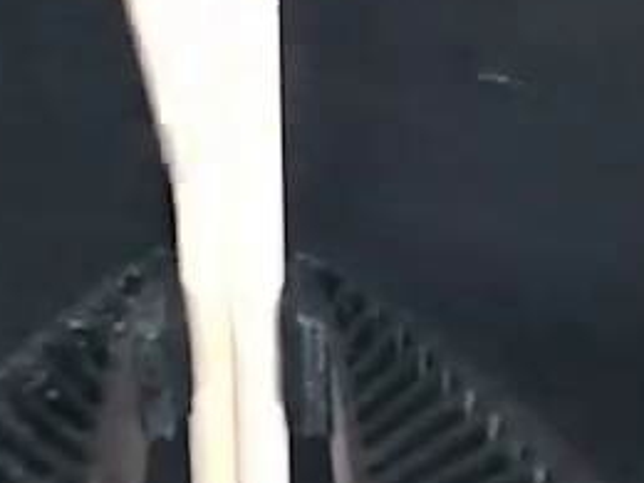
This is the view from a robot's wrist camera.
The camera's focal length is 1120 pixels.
Give me the range from the camera to the point at (167,139). Round it.
Depth: 13 centimeters.
Estimate how far from the lens the point at (293,229) is. Round it.
That's 14 centimeters.
Camera distance of the point at (90,338)? Round it.
It's roughly 11 centimeters from the lens.
How far does the camera sit from the point at (189,43)? Round it.
It's about 12 centimeters away.
From this vantage point, how far off is the point at (407,53)? Round it.
Around 13 centimeters.
Estimate the distance from the camera to the point at (1,338). Round it.
14 centimeters or so.
